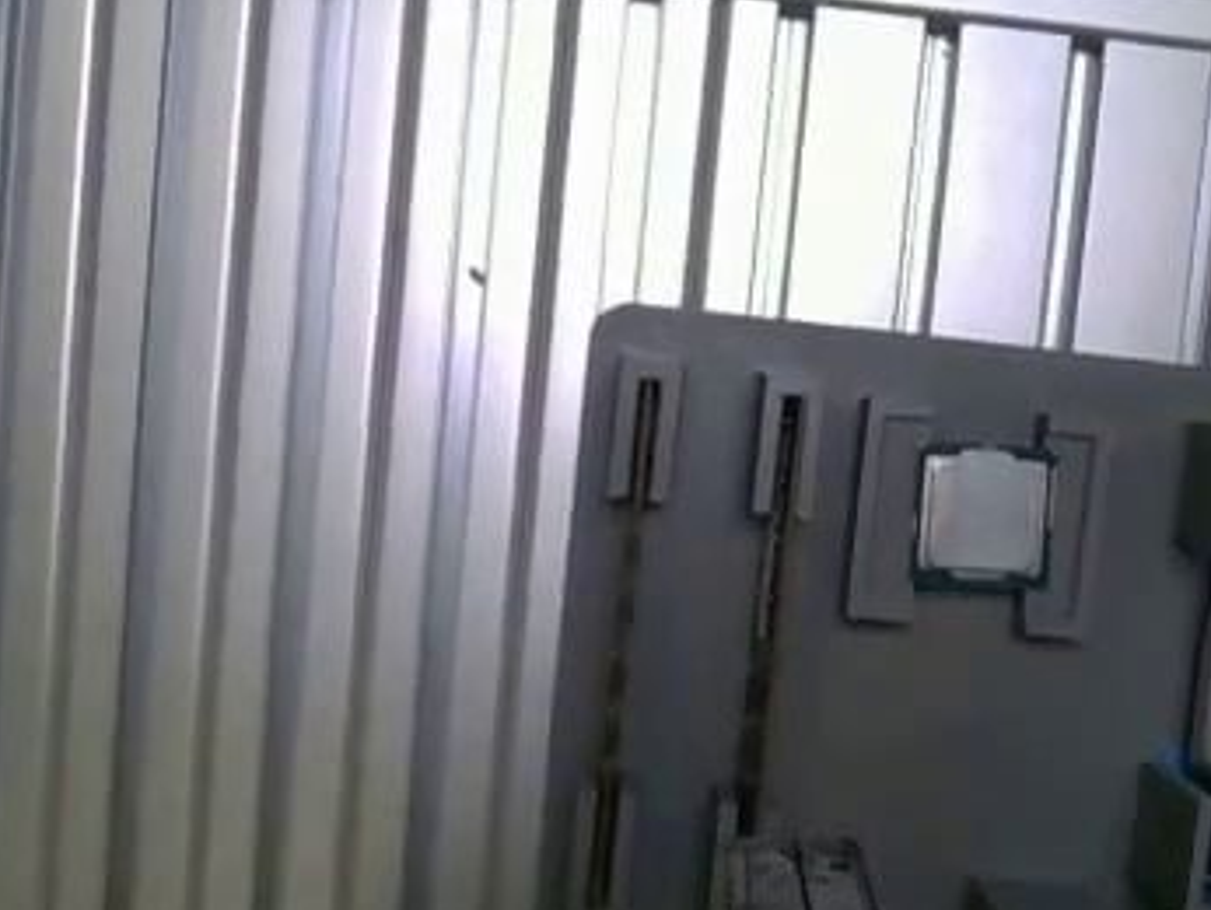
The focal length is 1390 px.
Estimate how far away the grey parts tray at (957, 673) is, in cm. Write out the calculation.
Real size ~ 17.0 cm
Opposite edges: (566, 618), (1193, 682)
Size in pixels = sqrt((1193 - 566)**2 + (682 - 618)**2) = 630 px
Distance = focal length * real size / size in pixels = 1390 * 17.0 / 630 = 37.5 cm
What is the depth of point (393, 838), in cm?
37.6
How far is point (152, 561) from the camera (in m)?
0.368
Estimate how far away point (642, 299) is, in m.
0.367
